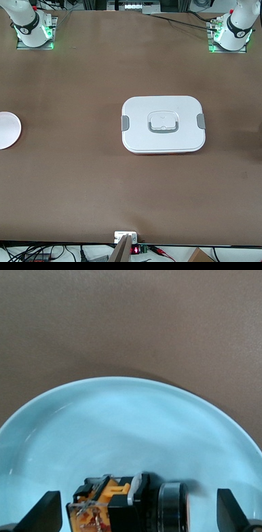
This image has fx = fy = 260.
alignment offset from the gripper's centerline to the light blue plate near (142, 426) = Right: 0.1 centimetres and up: 4.4 centimetres
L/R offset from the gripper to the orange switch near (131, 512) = Left: 0.4 centimetres
